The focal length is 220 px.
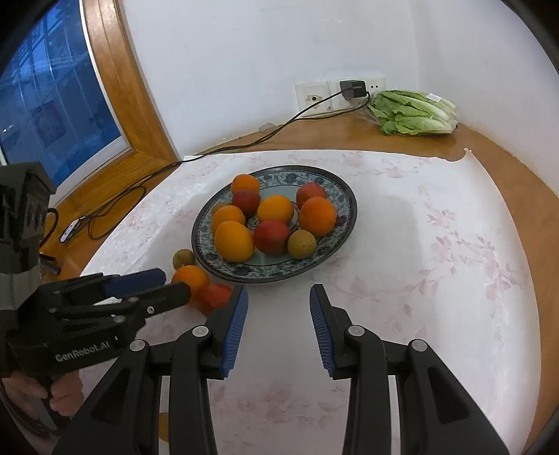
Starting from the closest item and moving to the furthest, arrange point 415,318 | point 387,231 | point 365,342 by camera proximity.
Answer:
point 365,342
point 415,318
point 387,231

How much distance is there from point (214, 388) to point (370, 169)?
30.7cm

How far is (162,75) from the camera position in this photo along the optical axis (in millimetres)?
332

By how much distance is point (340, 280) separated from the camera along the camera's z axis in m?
0.17

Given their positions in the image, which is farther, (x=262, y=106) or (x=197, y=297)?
(x=262, y=106)

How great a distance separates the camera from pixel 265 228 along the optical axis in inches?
7.16

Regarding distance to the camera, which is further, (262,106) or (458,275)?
(262,106)

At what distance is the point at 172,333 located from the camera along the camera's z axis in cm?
16.3

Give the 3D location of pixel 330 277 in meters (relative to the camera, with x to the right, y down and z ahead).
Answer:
(0.041, 0.035, 0.173)

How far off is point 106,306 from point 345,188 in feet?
0.77

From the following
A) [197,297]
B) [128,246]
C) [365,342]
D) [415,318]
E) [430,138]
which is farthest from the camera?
[430,138]

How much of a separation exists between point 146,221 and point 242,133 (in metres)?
0.32

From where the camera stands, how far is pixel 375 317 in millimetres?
140

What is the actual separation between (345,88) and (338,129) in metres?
0.15

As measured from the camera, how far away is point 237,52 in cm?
34.9

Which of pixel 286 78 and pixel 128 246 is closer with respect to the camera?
pixel 128 246

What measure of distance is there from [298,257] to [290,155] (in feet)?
0.76

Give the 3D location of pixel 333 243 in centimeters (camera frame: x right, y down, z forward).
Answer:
(4.5, 0.7, 18.2)

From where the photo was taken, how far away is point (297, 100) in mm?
460

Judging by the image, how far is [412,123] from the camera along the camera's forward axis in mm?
325

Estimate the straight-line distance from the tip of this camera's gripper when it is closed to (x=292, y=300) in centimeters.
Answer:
4.1

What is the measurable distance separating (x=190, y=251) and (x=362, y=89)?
49.6 centimetres

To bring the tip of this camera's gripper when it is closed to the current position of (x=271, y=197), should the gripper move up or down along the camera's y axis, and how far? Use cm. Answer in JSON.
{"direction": "up", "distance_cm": 7.3}

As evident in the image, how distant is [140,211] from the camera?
336 millimetres

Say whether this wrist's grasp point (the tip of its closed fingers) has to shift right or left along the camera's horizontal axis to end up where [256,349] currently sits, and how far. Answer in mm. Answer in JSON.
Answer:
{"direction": "left", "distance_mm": 19}

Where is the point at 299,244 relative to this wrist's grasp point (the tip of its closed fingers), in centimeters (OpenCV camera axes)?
(1.4, -2.9, 4.5)

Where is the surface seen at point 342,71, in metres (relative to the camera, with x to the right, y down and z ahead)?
(0.161, -0.422, 0.422)
